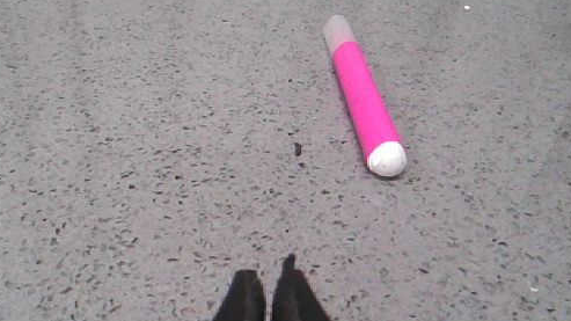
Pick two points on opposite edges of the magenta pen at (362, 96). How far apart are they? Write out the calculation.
Real span ~ 1.5 cm
Edges: (345, 102), (378, 91)
Span in the image = sqrt((378 - 345)**2 + (102 - 91)**2) = 35 px
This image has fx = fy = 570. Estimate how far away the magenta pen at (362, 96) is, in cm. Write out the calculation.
Distance from the camera = focal length * real span / span in the image = 570 * 1.5 / 35 = 24.4 cm
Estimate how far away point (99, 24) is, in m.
0.322
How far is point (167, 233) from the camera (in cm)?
19.1
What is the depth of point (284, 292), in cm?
10.1
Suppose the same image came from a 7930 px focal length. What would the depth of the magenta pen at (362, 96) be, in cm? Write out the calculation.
Distance from the camera = focal length * real span / span in the image = 7930 * 1.5 / 35 = 339.9 cm
